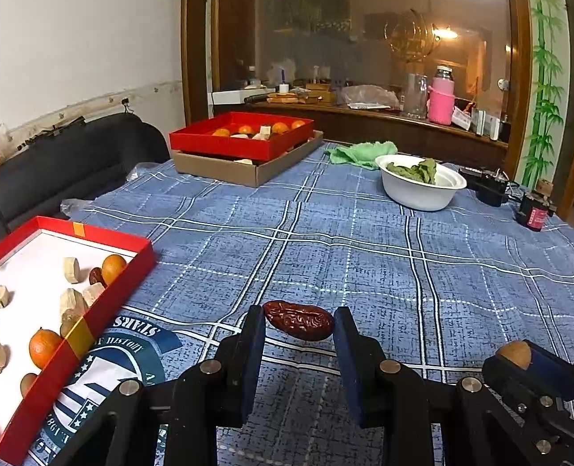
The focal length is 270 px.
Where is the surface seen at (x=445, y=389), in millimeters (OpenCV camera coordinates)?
(50, 49, 65)

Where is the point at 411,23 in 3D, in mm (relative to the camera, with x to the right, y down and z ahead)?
(433, -756, 686)

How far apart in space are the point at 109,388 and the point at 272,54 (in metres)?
1.353

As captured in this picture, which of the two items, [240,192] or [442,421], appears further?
[240,192]

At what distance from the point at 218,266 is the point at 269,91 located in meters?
1.028

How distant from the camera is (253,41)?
1129 mm

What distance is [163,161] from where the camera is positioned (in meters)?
1.260

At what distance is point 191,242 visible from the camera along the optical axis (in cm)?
30.2

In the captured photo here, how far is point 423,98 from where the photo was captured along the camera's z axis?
0.700 metres

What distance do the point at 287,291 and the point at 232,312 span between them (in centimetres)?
5.1

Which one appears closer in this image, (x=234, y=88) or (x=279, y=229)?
(x=279, y=229)

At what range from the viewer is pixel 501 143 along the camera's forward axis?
1.961 feet

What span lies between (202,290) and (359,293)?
14.1 cm

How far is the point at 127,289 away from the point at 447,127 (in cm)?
85.6

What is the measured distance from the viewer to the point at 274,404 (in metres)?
0.146

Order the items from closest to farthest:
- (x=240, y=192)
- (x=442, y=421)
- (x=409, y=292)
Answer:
1. (x=442, y=421)
2. (x=409, y=292)
3. (x=240, y=192)

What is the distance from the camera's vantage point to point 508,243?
11.60 inches

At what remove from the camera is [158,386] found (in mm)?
71

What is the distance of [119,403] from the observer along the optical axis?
0.056 meters

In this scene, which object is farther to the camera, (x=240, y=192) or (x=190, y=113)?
(x=190, y=113)

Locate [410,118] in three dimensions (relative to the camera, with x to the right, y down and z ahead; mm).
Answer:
(378, -358, 732)

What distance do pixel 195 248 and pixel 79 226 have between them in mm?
172

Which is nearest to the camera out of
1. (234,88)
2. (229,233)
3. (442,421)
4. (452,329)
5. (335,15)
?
(442,421)
